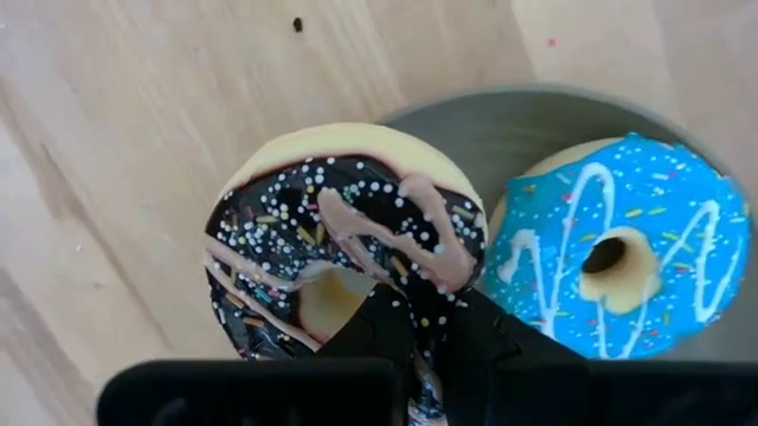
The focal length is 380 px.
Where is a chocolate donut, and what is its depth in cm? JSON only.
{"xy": [348, 199], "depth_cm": 8.3}
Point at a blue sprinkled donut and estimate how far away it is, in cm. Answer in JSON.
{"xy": [641, 188], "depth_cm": 12.2}
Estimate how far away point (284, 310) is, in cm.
10.0
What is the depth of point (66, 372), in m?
0.179
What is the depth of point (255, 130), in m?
0.153
